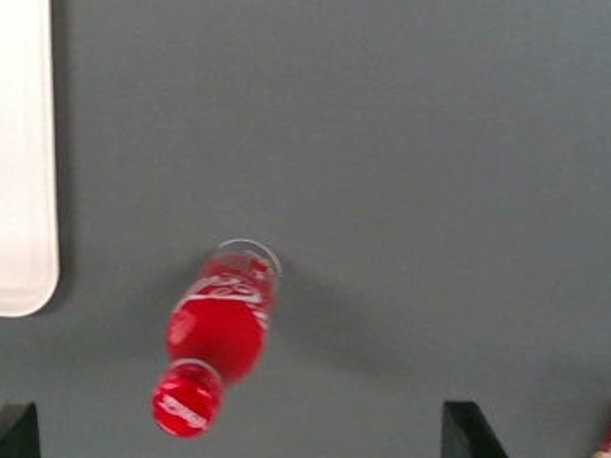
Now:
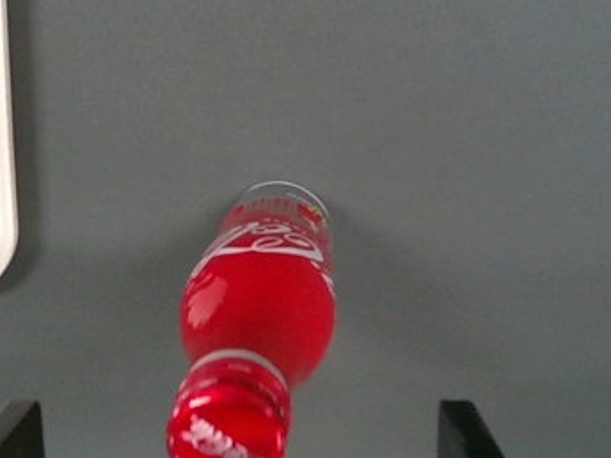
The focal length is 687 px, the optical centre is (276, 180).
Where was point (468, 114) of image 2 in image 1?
[376, 194]
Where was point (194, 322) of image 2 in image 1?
[173, 341]
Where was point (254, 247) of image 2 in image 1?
[213, 295]
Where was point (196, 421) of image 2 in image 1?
[168, 397]
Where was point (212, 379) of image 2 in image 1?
[177, 374]
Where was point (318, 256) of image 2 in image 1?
[257, 299]
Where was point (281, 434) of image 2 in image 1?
[214, 407]
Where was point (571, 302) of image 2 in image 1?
[452, 327]
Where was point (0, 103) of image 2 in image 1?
[49, 181]
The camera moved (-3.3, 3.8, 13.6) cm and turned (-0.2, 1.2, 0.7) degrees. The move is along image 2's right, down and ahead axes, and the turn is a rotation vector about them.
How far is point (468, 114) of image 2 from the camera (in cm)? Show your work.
Same point in image 1: (376, 194)
Lens distortion: small
Corrected for the turn = (376, 194) rotated by (0.2, -1.2, -0.7) degrees = (361, 190)
Shift in x = 361 − 468 = -107 px
Pixels from centre = 361 − 276 = 85 px
Depth = (focal length × move right − pixels from centre × move ahead) / shift = (687 × (-3.3) − 85 × 13.6) / (-107) = (-2267.1 − 1156) / (-107) = -3423.1 / (-107) = 32.0 cm
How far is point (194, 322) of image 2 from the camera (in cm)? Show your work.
Same point in image 1: (173, 341)
Lens distortion: small
Corrected for the turn = (173, 341) rotated by (0.2, -1.2, -0.7) degrees = (160, 340)
Shift in x = 160 − 194 = -34 px
Pixels from centre = 160 − 276 = -116 px
Depth = (focal length × move right − pixels from centre × move ahead) / shift = (687 × (-3.3) − (-116) × 13.6) / (-34) = (-2267.1 − (-1577.6)) / (-34) = -689.5 / (-34) = 20.3 cm
